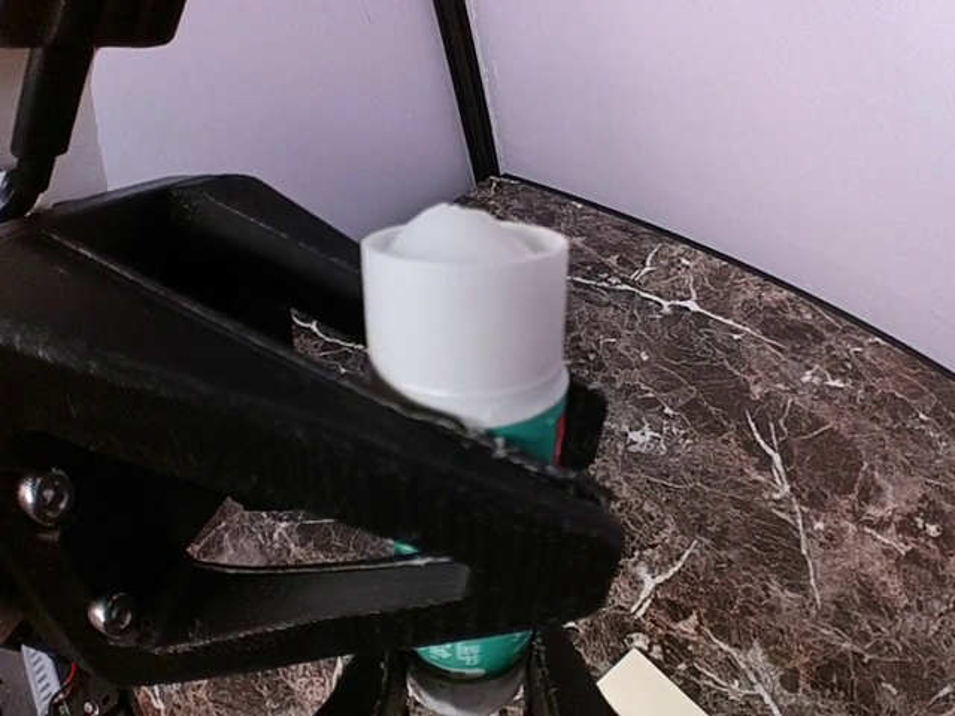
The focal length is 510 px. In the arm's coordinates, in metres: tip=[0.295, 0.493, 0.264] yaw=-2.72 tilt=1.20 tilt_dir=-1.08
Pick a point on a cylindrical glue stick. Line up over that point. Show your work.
Cylindrical glue stick: pixel (466, 287)
Going straight down, the gripper lands at: (465, 618)
Error right in the image: about 0.013 m
Error up in the image: about 0.011 m
Image right, in the arm's axes = (cos(yaw), sin(yaw)) = (cos(-2.72), sin(-2.72)) = (-0.912, -0.409)
Image up, in the arm's axes = (-sin(yaw), cos(yaw)) = (0.409, -0.912)
Move = error right * image right + error up * image up = 0.013 * (-0.912, -0.409) + 0.011 * (0.409, -0.912) = (-0.007, -0.015) m
New position = tip + move = (0.295, 0.493) + (-0.007, -0.015) = (0.288, 0.478) m
Distance to move = sqrt((-0.007)^2 + (-0.015)^2) = 0.017 m
Lined up to begin with (within 0.02 m)? 0.017 < 0.02, so yes
